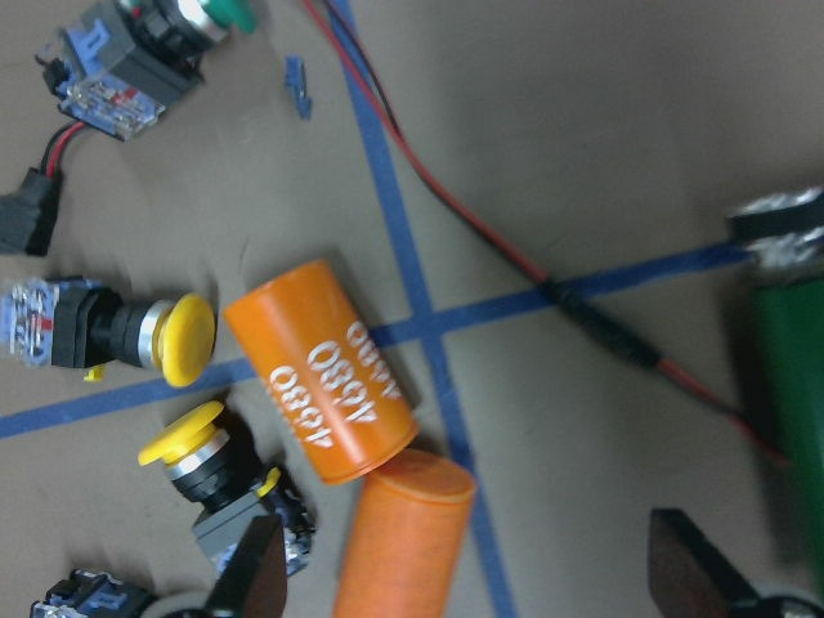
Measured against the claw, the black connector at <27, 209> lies left.
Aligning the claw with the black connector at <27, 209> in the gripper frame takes 17.7 centimeters left and 9.0 centimeters up.
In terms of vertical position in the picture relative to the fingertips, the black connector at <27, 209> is further up.
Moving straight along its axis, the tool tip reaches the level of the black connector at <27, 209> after 10.0 centimeters.
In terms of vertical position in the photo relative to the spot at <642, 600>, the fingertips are further up.
